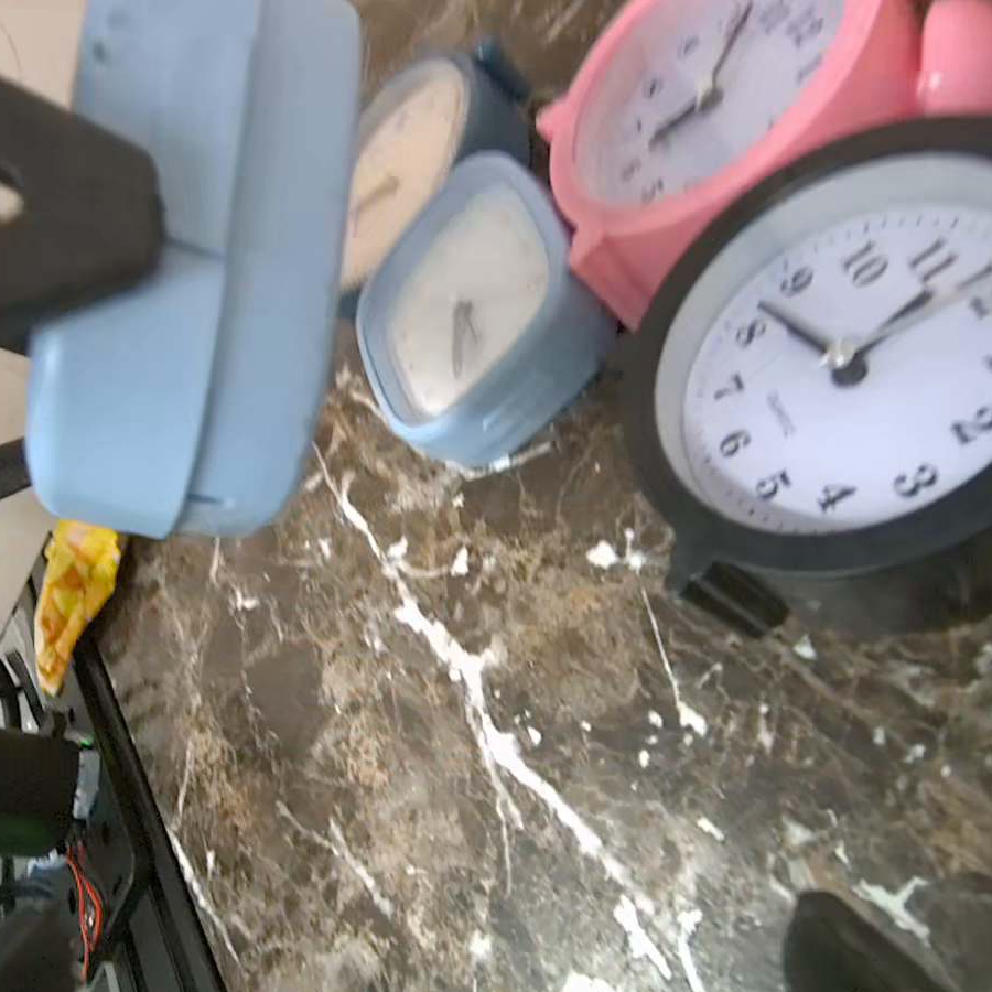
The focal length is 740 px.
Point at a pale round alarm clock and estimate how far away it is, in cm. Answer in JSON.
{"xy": [772, 49], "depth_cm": 22.2}
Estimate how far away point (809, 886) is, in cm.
16.8
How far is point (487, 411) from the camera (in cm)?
25.6
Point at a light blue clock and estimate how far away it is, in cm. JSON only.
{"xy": [484, 334], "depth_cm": 26.5}
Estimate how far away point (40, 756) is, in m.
0.412
